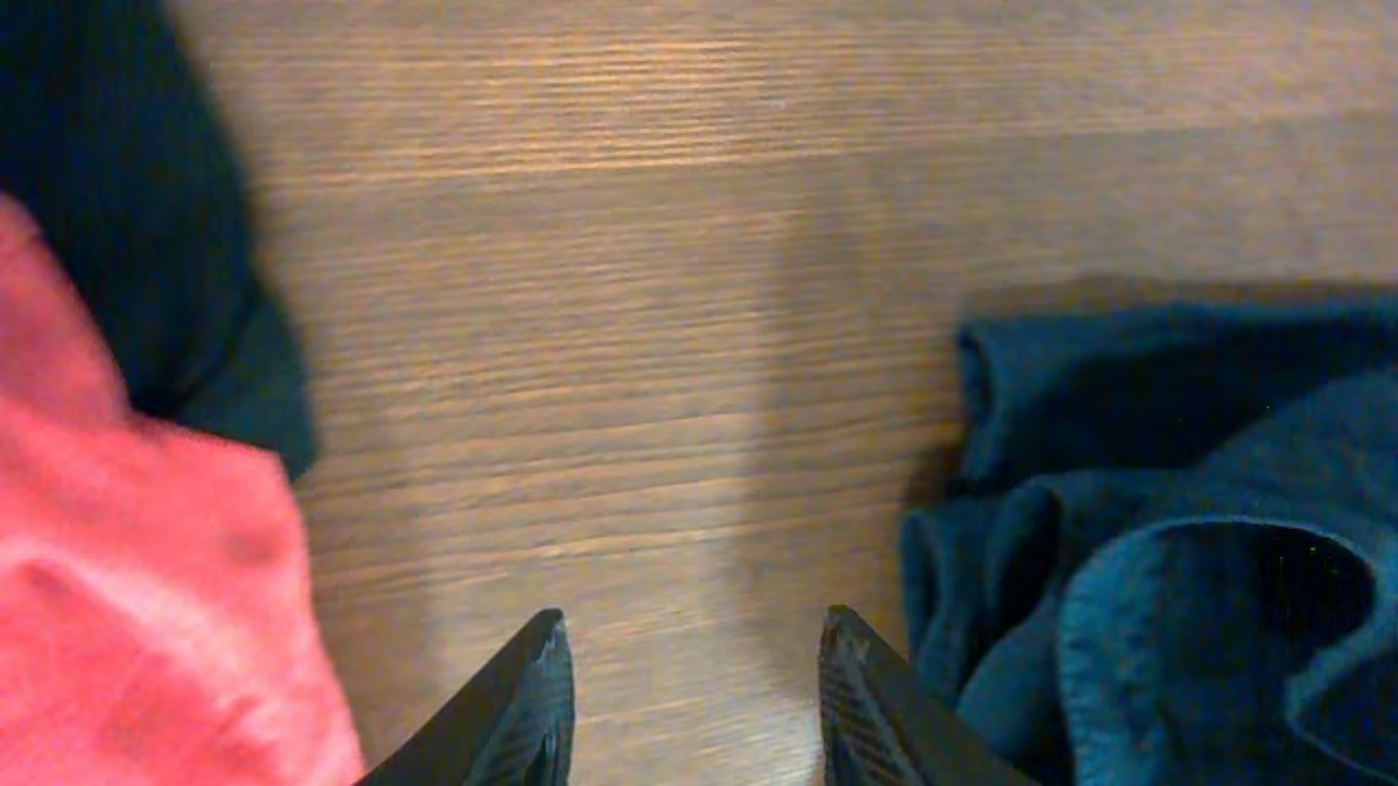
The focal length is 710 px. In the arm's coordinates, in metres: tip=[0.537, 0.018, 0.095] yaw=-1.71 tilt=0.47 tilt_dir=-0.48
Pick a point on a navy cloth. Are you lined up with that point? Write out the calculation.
Navy cloth: pixel (119, 167)
Spot straight below the gripper: (632, 512)
Gap right in the picture ≈ -0.115 m
Gap up in the picture ≈ 0.082 m
Picture right, in the arm's axes = (cos(yaw), sin(yaw)) = (cos(-1.71), sin(-1.71)) = (-0.139, -0.990)
Picture up, in the arm's axes = (-sin(yaw), cos(yaw)) = (0.990, -0.139)
Move = gap right · picture right + gap up · picture up = -0.115 · (-0.139, -0.990) + 0.082 · (0.990, -0.139) = (0.097, 0.102) m
New position = tip + move = (0.537, 0.018) + (0.097, 0.102) = (0.634, 0.120) m
Length of the move = √(0.097² + 0.102²) = 0.141 m
Lined up (within 0.02 m)? 0.141 ≥ 0.02, so no
